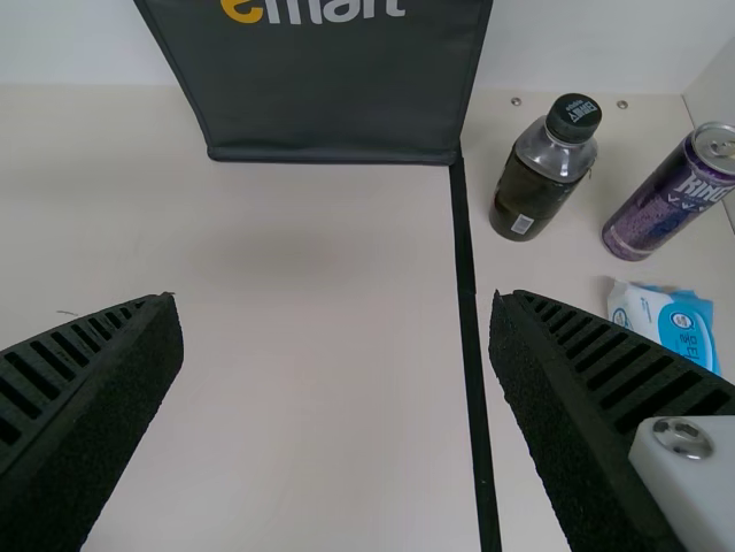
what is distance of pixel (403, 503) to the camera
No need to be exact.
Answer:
39 centimeters
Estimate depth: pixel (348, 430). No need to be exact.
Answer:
42 centimeters
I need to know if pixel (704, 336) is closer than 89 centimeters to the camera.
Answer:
Yes
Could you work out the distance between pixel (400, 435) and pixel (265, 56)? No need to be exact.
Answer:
37 centimeters
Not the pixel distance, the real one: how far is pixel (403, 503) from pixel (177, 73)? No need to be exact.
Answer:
45 centimeters
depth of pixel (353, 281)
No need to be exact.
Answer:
48 centimeters
